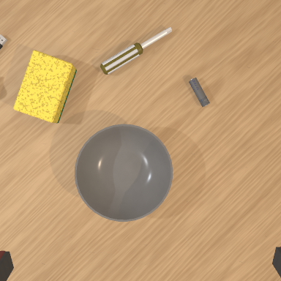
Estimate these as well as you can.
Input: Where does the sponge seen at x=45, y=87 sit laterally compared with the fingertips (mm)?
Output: 145 left
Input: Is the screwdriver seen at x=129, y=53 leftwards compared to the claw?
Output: yes
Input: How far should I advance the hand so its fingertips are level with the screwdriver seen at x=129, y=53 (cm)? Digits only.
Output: 33.4
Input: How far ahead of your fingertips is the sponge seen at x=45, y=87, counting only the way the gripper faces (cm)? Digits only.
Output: 29.5
